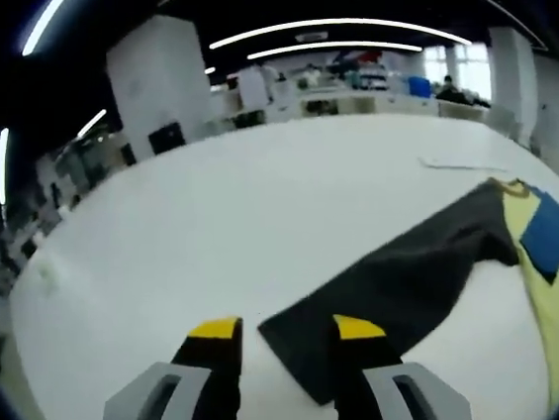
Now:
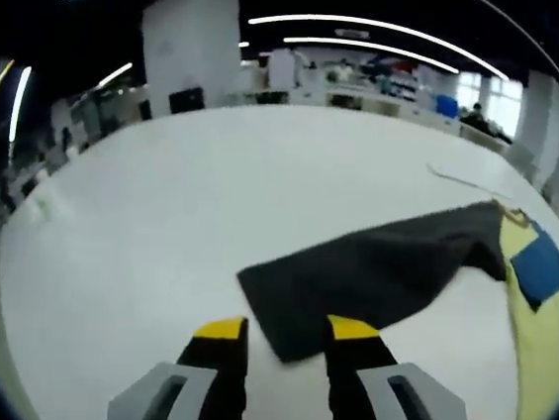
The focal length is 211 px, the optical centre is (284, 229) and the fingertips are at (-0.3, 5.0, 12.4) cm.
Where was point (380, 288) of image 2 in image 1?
[398, 312]
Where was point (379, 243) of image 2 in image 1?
[391, 264]
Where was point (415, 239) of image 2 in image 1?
[425, 247]
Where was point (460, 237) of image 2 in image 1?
[469, 234]
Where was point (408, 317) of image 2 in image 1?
[429, 333]
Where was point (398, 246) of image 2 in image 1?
[411, 259]
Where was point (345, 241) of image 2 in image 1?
[357, 269]
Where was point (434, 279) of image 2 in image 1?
[451, 286]
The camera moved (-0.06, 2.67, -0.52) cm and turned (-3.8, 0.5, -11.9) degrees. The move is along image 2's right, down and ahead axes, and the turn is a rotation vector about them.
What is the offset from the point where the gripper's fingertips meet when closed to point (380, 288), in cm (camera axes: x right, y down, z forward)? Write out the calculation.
Match in image 1: (398, 312)
Lens distortion: too large to triangulate
Depth ≈ 15.4 cm
Right of the camera ≈ 7.8 cm
Down from the camera ≈ 4.8 cm
Offset = (right, down, depth) - fingertips = (7.8, 4.8, 15.4) - (-0.3, 5.0, 12.4) = (8.1, -0.2, 3.0) cm
Between the fingers? no
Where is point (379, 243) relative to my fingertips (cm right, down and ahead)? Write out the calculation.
Match in image 1: (391, 264)
Lens distortion: too large to triangulate
Depth ≈ 18.0 cm
Right of the camera ≈ 8.8 cm
Down from the camera ≈ 1.3 cm
Offset = (right, down, depth) - fingertips = (8.8, 1.3, 18.0) - (-0.3, 5.0, 12.4) = (9.1, -3.7, 5.6) cm
Between the fingers? no
